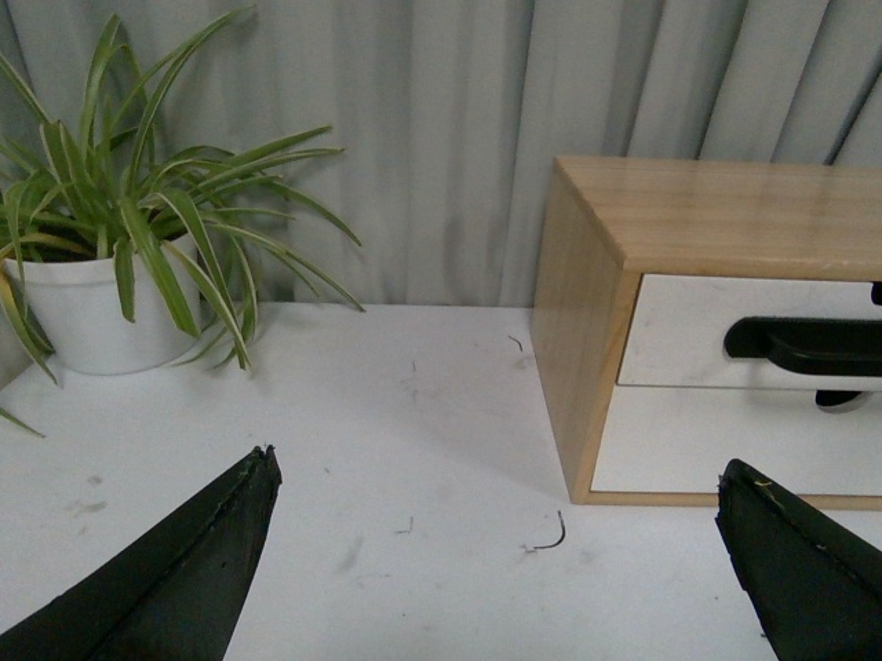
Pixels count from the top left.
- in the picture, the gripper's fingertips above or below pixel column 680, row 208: below
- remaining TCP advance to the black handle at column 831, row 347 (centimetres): 20
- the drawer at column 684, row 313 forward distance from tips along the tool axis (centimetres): 22
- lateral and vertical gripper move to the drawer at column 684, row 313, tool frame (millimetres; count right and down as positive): 139, 84
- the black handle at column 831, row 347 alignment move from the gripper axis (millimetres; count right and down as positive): 223, 97
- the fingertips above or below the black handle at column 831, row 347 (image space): below
